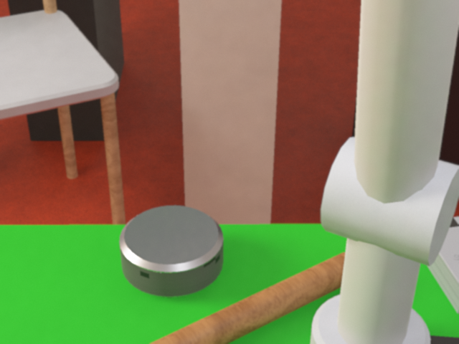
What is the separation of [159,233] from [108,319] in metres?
0.081

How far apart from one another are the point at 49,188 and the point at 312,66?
1040 millimetres

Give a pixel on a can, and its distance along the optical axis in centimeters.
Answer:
(171, 251), 59.9 centimeters

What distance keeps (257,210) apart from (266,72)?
349 millimetres

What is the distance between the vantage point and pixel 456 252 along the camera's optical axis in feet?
2.016

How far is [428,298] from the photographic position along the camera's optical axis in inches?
23.91

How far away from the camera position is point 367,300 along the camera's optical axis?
1.599ft

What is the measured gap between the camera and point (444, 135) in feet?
6.191

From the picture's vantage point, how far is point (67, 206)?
1.889 meters

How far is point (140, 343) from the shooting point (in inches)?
22.22

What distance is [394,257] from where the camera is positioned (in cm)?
46.4

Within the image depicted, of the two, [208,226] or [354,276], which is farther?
[208,226]

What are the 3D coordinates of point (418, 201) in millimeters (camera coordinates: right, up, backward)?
(108, -17, -432)

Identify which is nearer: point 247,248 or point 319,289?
point 319,289

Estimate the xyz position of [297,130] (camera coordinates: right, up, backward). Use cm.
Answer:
(19.8, 12.0, -220.2)

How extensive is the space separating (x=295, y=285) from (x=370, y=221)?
15.1 cm

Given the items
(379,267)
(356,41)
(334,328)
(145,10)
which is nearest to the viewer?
(379,267)

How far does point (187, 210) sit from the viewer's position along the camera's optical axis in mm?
644
